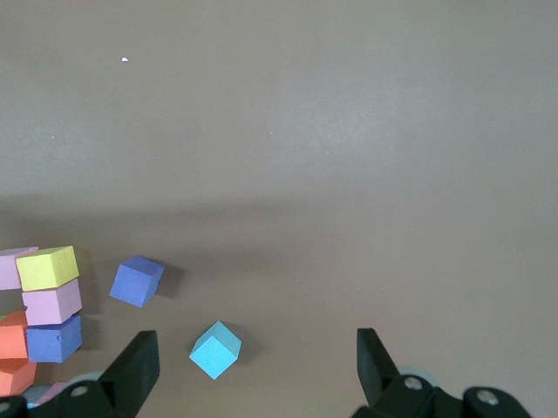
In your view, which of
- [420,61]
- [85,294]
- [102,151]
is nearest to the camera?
[420,61]

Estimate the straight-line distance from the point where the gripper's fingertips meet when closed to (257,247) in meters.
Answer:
0.444

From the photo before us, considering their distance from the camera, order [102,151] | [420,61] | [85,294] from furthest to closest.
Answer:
[85,294] → [102,151] → [420,61]

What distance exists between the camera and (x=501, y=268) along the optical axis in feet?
1.963

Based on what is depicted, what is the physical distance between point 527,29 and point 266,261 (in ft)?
1.892

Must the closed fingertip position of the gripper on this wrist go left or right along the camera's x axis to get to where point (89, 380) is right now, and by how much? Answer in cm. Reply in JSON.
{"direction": "left", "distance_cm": 4.9}

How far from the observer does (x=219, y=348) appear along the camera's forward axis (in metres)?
0.575

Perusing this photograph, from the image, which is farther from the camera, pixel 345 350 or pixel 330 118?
pixel 345 350

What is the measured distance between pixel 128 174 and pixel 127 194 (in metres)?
0.036

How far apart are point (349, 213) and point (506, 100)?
32.1cm

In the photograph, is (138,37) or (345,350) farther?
(345,350)

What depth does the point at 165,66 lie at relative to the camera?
0.563 m

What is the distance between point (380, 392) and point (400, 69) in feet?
1.819

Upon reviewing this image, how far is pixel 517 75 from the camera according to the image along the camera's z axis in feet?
1.804

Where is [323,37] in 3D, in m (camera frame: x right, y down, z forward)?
(0.071, -0.285, 0.550)

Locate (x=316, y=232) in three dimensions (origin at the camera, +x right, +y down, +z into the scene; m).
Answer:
(0.062, 0.038, 0.599)

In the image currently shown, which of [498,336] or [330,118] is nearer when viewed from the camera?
[330,118]

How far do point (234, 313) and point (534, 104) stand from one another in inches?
24.90

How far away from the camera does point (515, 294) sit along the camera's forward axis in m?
0.605

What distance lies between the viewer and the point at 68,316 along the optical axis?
0.592 metres

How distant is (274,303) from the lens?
24.46 inches

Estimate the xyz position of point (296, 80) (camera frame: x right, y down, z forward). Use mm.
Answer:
(27, -217, 562)

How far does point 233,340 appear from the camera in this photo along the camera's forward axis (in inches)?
24.08

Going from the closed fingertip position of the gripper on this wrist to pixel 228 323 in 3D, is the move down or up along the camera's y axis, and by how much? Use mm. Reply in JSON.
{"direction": "down", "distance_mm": 152}

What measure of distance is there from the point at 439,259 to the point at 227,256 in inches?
14.94

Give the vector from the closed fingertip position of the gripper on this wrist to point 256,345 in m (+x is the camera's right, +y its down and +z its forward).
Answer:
(-0.035, 0.195, 0.471)

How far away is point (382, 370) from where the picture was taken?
0.377 feet
